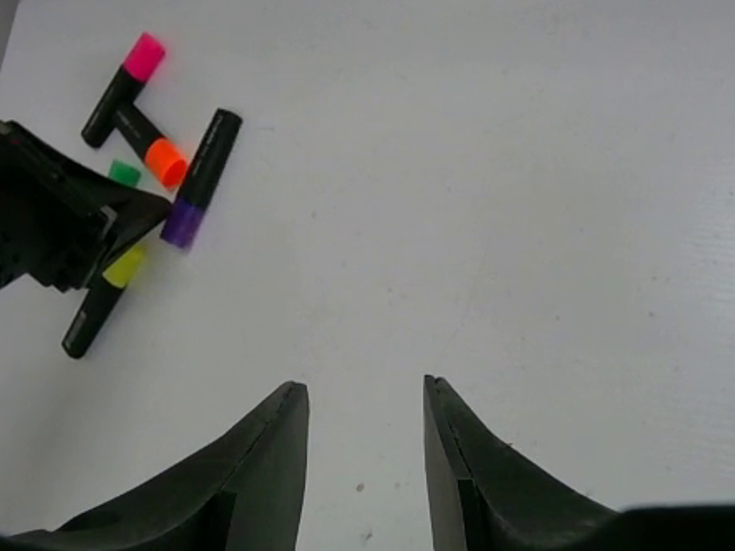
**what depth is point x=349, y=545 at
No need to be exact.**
14 in

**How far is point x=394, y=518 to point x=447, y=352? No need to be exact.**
4 in

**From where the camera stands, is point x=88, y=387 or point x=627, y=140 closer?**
point x=627, y=140

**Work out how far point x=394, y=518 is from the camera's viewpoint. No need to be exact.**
14 in

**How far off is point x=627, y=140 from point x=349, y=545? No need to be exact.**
10 in

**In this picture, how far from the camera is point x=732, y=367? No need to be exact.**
11 in

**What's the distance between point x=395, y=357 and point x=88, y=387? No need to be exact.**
11 in

